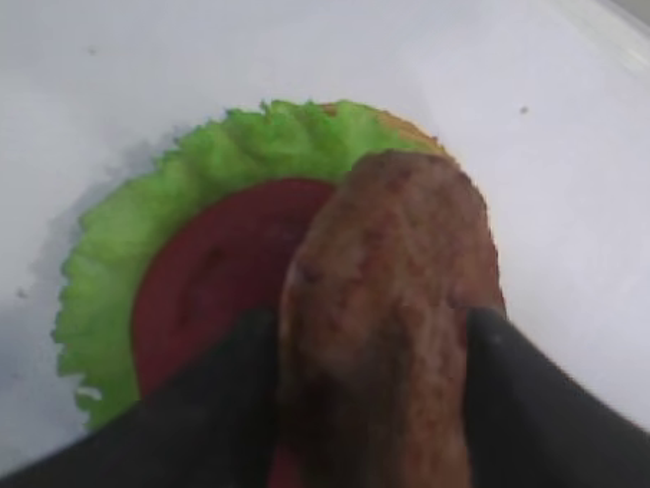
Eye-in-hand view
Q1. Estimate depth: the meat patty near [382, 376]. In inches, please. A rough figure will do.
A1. Around 4 in.

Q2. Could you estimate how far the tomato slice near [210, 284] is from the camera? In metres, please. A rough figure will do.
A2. The camera is 0.18 m from the tomato slice near [210, 284].

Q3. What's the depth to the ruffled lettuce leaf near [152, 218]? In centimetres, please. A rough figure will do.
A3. Somewhere near 18 cm.

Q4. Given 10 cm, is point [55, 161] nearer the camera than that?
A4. no

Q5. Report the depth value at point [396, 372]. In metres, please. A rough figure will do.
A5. Looks like 0.11 m.

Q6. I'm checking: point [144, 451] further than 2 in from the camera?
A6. yes

